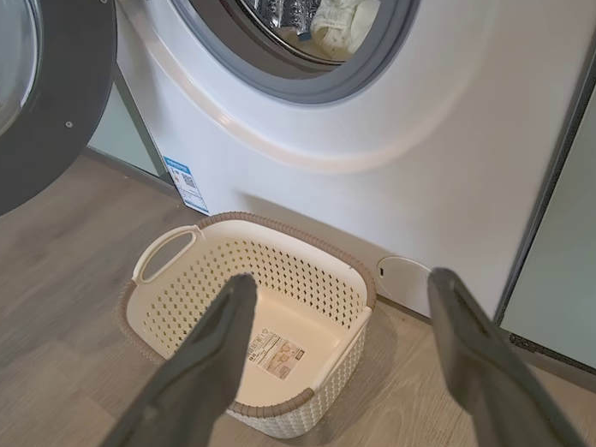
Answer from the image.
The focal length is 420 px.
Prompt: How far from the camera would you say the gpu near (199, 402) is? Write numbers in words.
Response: not in frame

